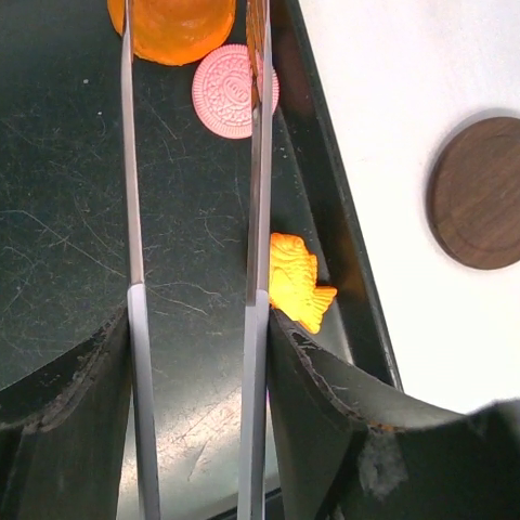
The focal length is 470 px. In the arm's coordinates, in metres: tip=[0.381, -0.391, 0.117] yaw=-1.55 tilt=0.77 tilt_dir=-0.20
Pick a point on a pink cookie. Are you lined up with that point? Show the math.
Pink cookie: pixel (220, 92)
Where the gripper would land if lowered straight down: (162, 269)
Offset right in the picture ≈ 0.029 m
Offset up in the picture ≈ 0.089 m
Picture right, in the arm's axes = (cos(yaw), sin(yaw)) = (cos(-1.55), sin(-1.55)) = (0.021, -1.000)
Picture up, in the arm's axes = (-sin(yaw), cos(yaw)) = (1.000, 0.021)
Move = offset right * picture right + offset up * picture up = 0.029 * (0.021, -1.000) + 0.089 * (1.000, 0.021) = (0.090, -0.027) m
Goal = tip + move = (0.381, -0.391) + (0.090, -0.027) = (0.471, -0.418) m
Distance to move = sqrt(0.090^2 + (-0.027)^2) = 0.094 m
Lined up (within 0.02 m)? 0.094 >= 0.02, so no
